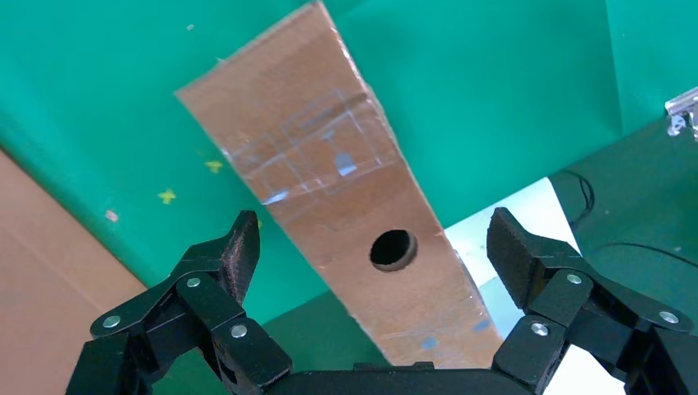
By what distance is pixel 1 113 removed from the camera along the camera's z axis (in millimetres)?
316

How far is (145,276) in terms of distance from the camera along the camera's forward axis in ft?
1.41

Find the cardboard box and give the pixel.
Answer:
(346, 206)
